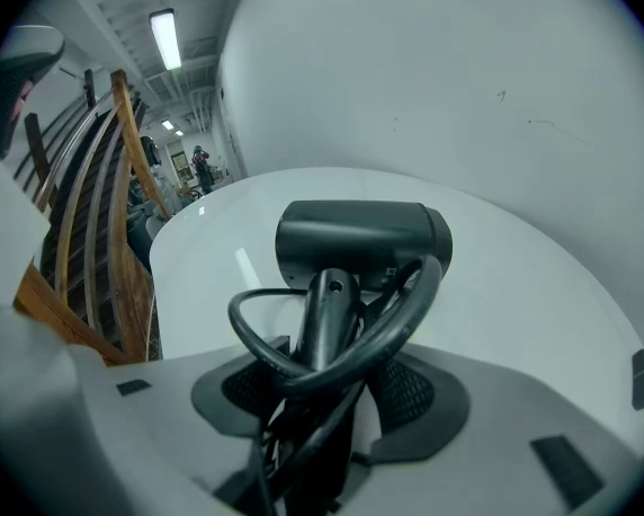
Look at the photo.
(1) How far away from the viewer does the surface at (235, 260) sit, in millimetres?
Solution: 226 mm
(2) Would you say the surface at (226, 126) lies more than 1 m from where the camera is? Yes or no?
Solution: Yes
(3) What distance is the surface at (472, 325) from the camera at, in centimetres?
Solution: 11.9 cm
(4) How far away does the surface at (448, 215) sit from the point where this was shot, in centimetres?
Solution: 24.5 cm
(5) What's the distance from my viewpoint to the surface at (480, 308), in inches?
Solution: 5.0 in
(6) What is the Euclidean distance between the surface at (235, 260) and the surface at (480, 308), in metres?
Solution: 0.297 m
